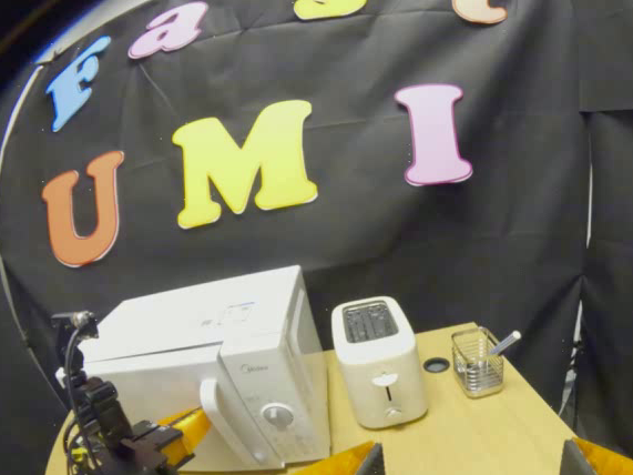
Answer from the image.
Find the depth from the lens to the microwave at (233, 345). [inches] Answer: Looks like 15.7 inches.
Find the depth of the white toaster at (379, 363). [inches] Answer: Looks like 17.9 inches.
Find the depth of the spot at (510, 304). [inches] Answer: Looks like 32.5 inches.
